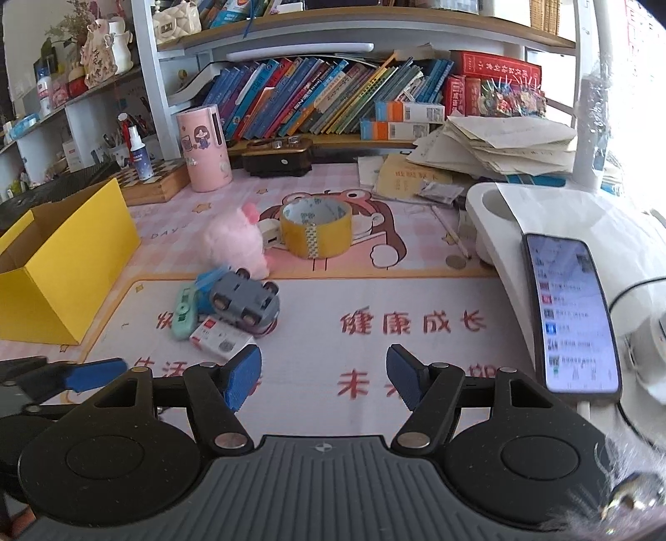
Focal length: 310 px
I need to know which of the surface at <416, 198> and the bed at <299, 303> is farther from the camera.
No bed in view, so I can't say.
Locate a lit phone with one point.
<572, 312>
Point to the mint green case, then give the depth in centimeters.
<184, 313>, 28.6 cm
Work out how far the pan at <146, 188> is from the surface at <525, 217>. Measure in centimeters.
I don't see any pan in this image.
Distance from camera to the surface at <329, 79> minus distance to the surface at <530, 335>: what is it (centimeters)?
37.8 cm
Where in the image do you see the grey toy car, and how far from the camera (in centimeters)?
<246, 301>, 25.7 cm
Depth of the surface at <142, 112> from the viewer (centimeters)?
78.0 cm
